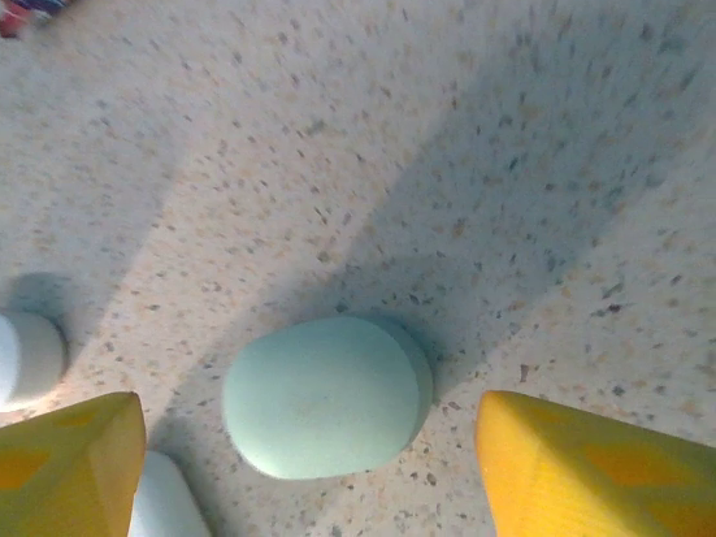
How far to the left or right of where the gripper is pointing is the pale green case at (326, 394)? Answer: It comes to 0.2 inches right.
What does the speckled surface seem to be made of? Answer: It seems to be made of terrazzo or a similar speckled stone.
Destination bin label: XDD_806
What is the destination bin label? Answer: The destination bin label is XDD_806.
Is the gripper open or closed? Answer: It's open.
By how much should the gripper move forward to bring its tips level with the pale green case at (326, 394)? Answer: 1.2 inches in the pointing direction.
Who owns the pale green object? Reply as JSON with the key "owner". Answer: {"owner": "can't tell from the photo"}
